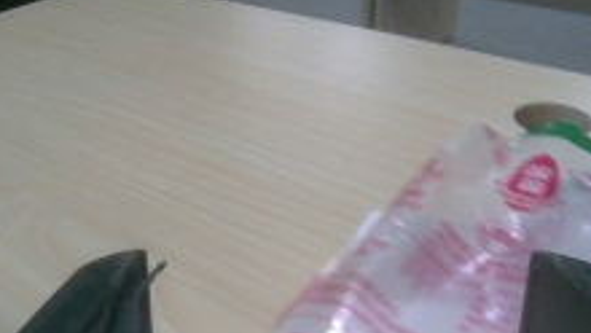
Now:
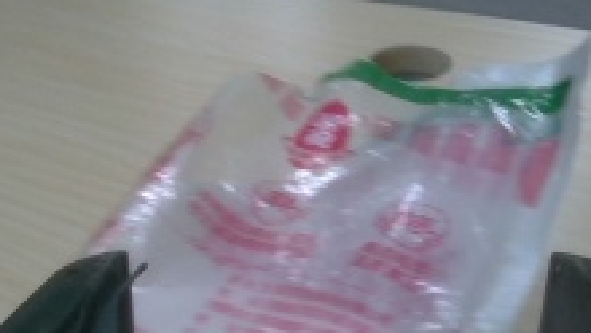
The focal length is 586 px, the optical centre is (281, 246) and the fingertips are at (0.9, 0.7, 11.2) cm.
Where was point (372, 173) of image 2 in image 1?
[585, 221]
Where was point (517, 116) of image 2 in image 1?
out of view
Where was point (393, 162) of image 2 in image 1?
out of view
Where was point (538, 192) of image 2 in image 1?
out of view
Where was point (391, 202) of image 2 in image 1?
out of view
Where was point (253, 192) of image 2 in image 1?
[480, 227]
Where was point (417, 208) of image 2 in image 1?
out of view
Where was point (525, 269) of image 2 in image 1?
out of view
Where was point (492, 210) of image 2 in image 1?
out of view
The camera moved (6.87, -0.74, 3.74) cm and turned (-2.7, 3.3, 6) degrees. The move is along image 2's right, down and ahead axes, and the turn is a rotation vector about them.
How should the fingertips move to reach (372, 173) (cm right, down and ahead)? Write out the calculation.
Same point in image 1: (585, 221)
Lens distortion: small
With the camera's turn undone = (585, 221) rotated by (2.7, -3.3, -6) degrees = (539, 165)
Parallax in x = 539 - 372 = 167 px
Pixels from centre = 539 - 281 = 258 px
Depth = (focal length * move right - pixels from centre * move ahead) / parallax = (586 * 6.87 - 258 * 3.74) / 167 = (4025.82 - 964.92) / 167 = 3060.9 / 167 = 18.3 cm
Right of the camera = (x - centre x) * depth / focal length = (372 - 281) * 18.3 / 586 = 2.8 cm
Down from the camera = (y - centre y) * depth / focal length = (173 - 246) * 18.3 / 586 = -2.3 cm
From the fingertips = (right, down, depth) - fingertips = (2.8, -2.3, 18.3) - (0.9, 0.7, 11.2) = (1.9, -3.0, 7.1) cm
Is that point where the fingertips would close? no
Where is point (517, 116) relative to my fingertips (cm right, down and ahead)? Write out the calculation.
Same point in image 1: out of view, so can't triangulate
Depth: about 18.0 cm
Right of the camera = (x - centre x) * depth / focal length = (517 - 281) * 18.0 / 586 = 7.2 cm
Down from the camera = (y - centre y) * depth / focal length = (116 - 246) * 18.0 / 586 = -4.0 cm
From the fingertips = (right, down, depth) - fingertips = (7.2, -4.0, 18.0) - (0.9, 0.7, 11.2) = (6.3, -4.7, 6.8) cm
Is that point where the fingertips would close? no
